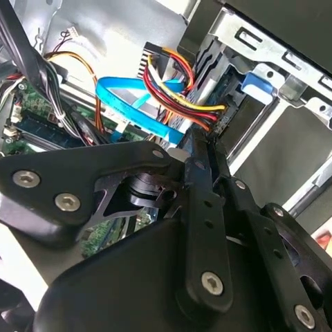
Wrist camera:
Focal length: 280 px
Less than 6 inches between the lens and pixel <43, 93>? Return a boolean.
False

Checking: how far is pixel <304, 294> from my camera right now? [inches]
2.8

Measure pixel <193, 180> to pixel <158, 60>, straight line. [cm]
9.2

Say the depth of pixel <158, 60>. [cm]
16.5

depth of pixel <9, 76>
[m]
0.262

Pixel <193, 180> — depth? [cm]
10.5

